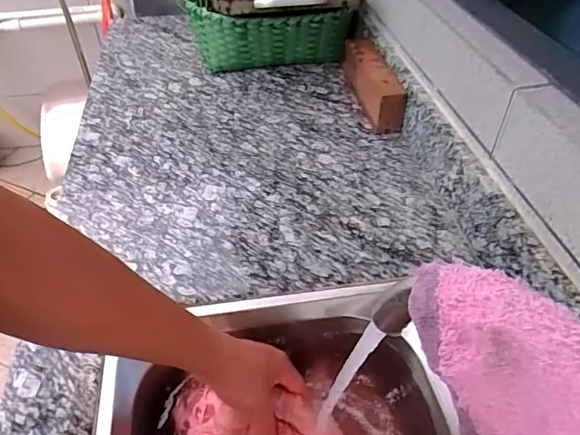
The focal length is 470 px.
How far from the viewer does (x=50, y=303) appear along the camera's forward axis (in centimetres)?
37.8

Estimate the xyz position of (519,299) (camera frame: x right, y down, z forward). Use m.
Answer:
(0.097, 0.035, 0.200)

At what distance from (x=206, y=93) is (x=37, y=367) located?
0.64m

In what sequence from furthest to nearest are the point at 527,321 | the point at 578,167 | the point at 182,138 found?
the point at 182,138, the point at 578,167, the point at 527,321

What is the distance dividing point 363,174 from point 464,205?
18.6 centimetres

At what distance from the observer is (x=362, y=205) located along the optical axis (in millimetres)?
730

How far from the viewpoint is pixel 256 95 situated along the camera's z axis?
984 mm

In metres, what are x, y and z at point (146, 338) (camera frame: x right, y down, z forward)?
(-0.129, 0.109, 0.425)

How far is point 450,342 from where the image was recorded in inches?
8.62

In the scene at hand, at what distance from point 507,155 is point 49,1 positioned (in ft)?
5.43

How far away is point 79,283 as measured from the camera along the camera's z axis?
0.39 metres

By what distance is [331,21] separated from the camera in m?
0.96

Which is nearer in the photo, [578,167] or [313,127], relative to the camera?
[578,167]

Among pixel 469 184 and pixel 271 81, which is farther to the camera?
pixel 271 81

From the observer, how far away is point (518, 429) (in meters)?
0.21

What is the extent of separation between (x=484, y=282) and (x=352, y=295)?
40.2cm

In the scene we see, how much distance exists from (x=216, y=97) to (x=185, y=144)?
0.578ft

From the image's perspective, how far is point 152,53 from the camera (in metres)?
1.15

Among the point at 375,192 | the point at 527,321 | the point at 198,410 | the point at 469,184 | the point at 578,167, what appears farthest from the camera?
the point at 375,192

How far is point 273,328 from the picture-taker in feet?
2.00

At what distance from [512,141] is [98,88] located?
81.5 centimetres

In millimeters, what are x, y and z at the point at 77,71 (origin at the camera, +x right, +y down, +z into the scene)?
(-795, -547, 1771)

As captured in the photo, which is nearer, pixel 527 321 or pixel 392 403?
pixel 527 321
